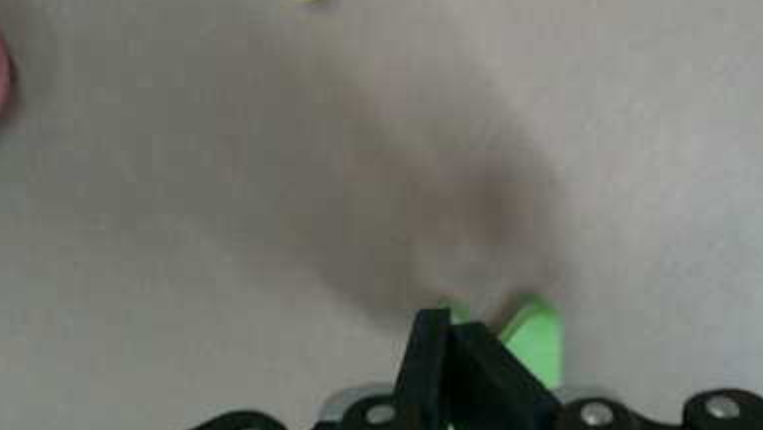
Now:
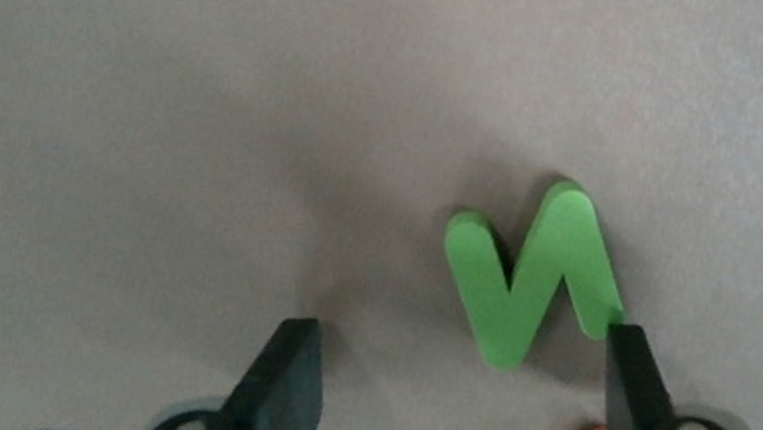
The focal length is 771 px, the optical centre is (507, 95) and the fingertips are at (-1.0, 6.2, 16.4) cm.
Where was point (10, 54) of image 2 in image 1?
[90, 79]
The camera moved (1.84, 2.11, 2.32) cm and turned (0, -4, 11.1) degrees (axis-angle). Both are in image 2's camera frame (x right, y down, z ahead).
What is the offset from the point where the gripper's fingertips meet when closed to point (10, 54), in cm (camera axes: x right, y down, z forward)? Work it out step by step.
In image 1: (90, 79)
Lens distortion: small
Corrected for the turn = (90, 79) rotated by (0, 4, -11.1) degrees = (161, 152)
Parallax in x = 161 − 10 = 151 px
Pixels from centre = 161 − 507 = -346 px
Depth = (focal length × move right − pixels from centre × move ahead) ÷ parallax = (771 × 1.84 − (-346) × 2.32) ÷ 151 = (1418.64 − (-802.72)) ÷ 151 = 2221.36 ÷ 151 = 14.7 cm
Right of the camera = (x − centre x) × depth ÷ focal length = (10 − 507) × 14.7 ÷ 771 = -9.5 cm
Down from the camera = (y − centre y) × depth ÷ focal length = (54 − 95) × 14.7 ÷ 771 = -0.8 cm
Offset = (right, down, depth) − fingertips = (-9.5, -0.8, 14.7) − (-1.0, 6.2, 16.4) = (-8.5, -7.0, -1.7) cm
Would the fingertips close on that exact spot? no
